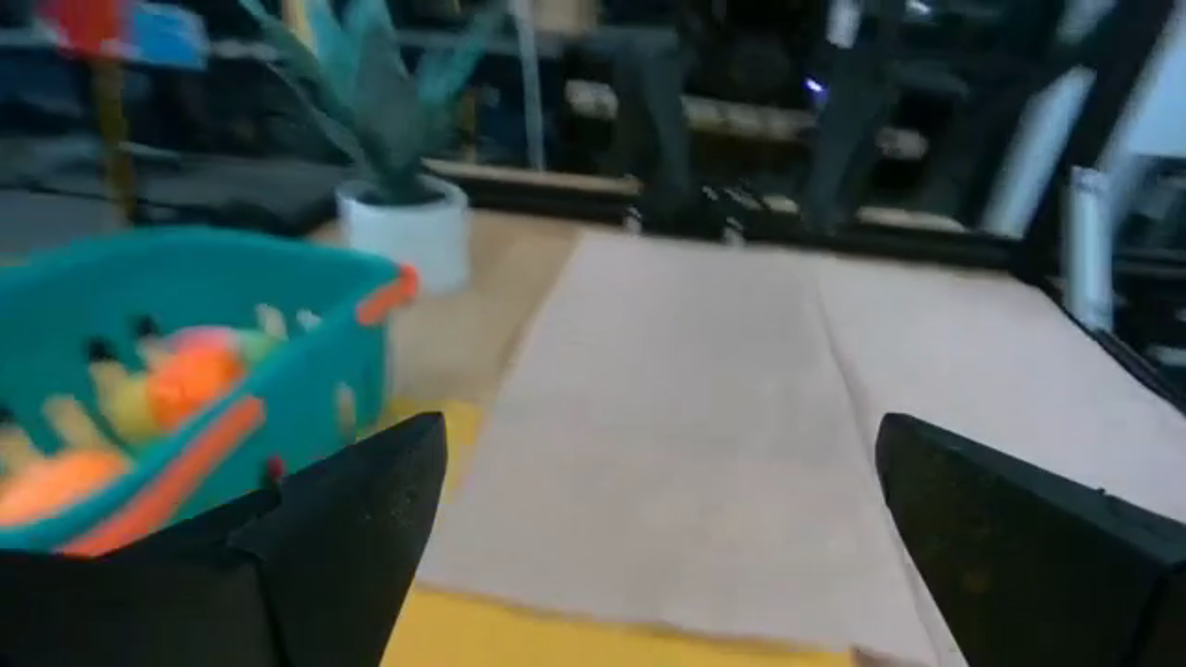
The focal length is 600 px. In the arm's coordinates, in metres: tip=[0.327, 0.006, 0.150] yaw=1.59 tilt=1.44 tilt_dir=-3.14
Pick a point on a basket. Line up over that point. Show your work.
Basket: at (151, 417)
Where the gripper would land: below the image
Gap right in the image ≈ -0.217 m
Gap up in the image ≈ 0.150 m
Image right, in the arm's axes = (cos(yaw), sin(yaw)) = (cos(1.59), sin(1.59)) = (-0.019, 1.000)
Image up, in the arm's axes = (-sin(yaw), cos(yaw)) = (-1.000, -0.019)
Move = gap right · image right + gap up · image up = -0.217 · (-0.019, 1.000) + 0.150 · (-1.000, -0.019) = (-0.146, -0.220) m
Target = tip + move = (0.327, 0.006) + (-0.146, -0.220) = (0.181, -0.214) m
Distance to move = √((-0.146)² + (-0.220)²) = 0.264 m
Lined up to begin with (within 0.02 m)? 0.264 ≥ 0.02, so no
